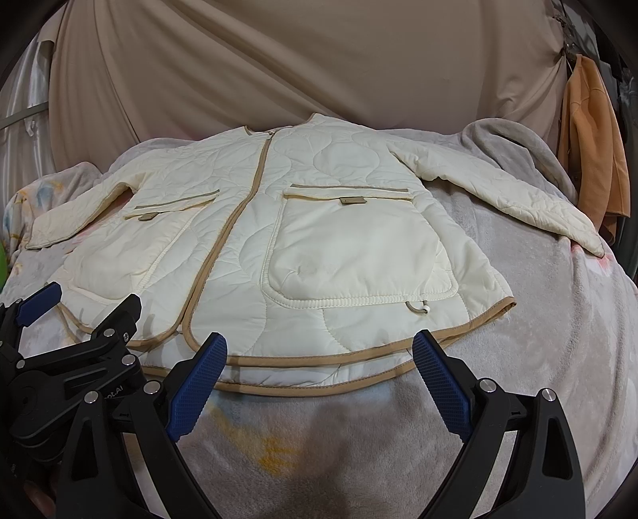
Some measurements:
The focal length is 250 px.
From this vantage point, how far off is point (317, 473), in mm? I'd estimate 111 mm.
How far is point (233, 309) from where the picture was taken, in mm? I'd estimate 182 mm.
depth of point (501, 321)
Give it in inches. The depth is 7.1 in.
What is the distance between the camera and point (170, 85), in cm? Around 40.4 cm.
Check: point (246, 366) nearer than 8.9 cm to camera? nope
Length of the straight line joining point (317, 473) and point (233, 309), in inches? 5.3 in
